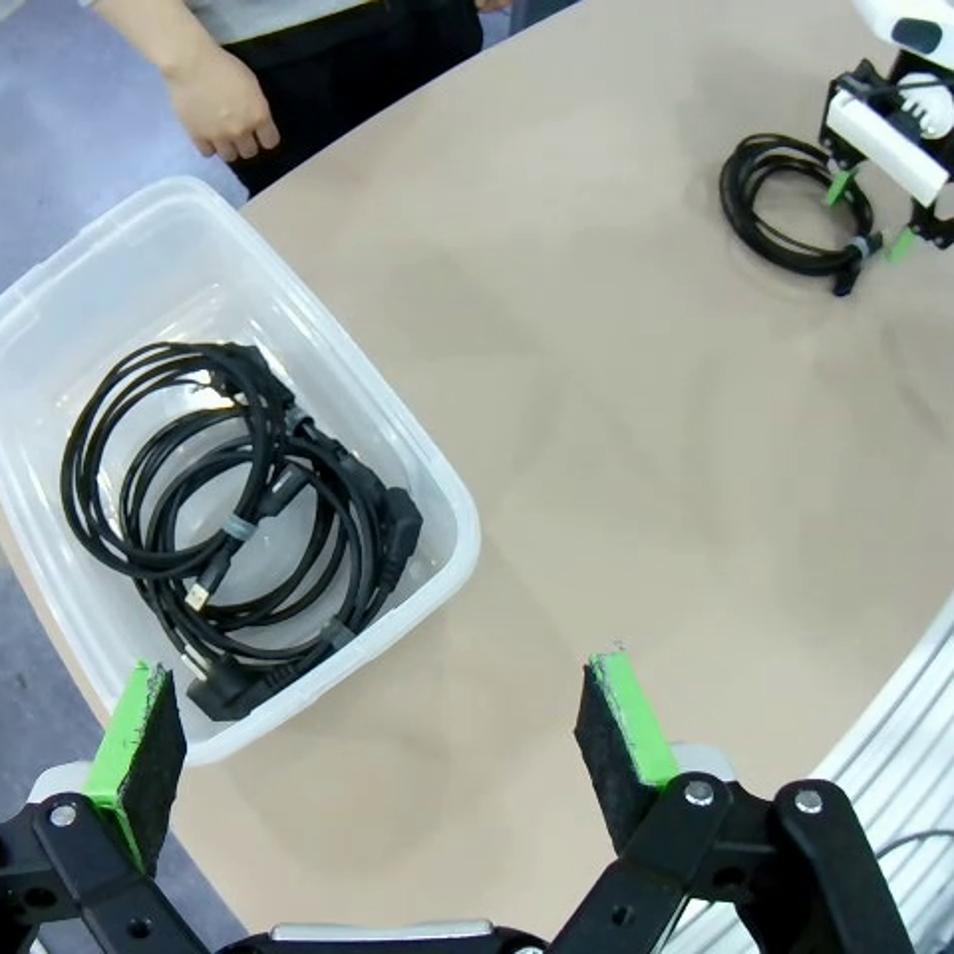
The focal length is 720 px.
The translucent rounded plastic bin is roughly 0.212m across.
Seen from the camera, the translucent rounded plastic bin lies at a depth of 0.489m.
